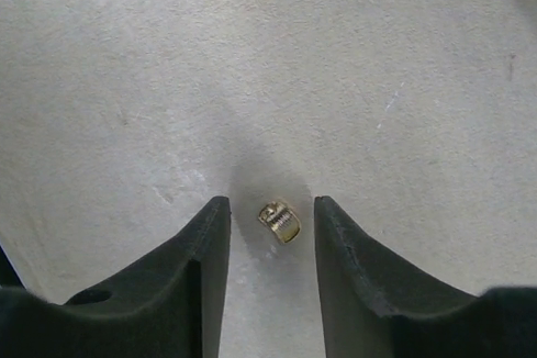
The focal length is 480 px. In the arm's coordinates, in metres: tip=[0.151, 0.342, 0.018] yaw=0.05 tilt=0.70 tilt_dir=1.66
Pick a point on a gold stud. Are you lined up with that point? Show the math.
Gold stud: at (278, 219)
Spot straight below the gripper: (272, 195)
Offset right in the image ~ 0.002 m
Offset up in the image ~ -0.007 m
Image right, in the arm's axes = (cos(yaw), sin(yaw)) = (cos(0.05), sin(0.05)) = (0.999, 0.050)
Image up, in the arm's axes = (-sin(yaw), cos(yaw)) = (-0.050, 0.999)
Move = offset right * image right + offset up * image up = 0.002 * (0.999, 0.050) + (-0.007) * (-0.050, 0.999) = (0.002, -0.007) m
New position = tip + move = (0.151, 0.342) + (0.002, -0.007) = (0.153, 0.335) m
Length of the move = sqrt(0.002**2 + (-0.007)**2) = 0.007 m
Lined up (within 0.02 m)? 0.007 < 0.02, so yes
